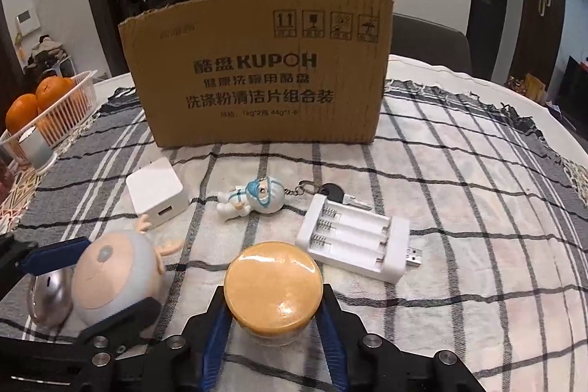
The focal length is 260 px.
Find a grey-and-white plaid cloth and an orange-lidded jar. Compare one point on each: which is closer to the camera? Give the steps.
Grey-and-white plaid cloth: at (480, 231), depth: about 17.4 cm
Orange-lidded jar: at (273, 290), depth: about 9.9 cm
Comparison: 9.9 < 17.4
Closer: orange-lidded jar
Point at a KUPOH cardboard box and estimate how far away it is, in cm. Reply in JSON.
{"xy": [261, 79], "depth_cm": 19.4}
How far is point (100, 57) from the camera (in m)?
1.155
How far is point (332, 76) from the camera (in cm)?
18.6
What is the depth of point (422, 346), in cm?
12.9
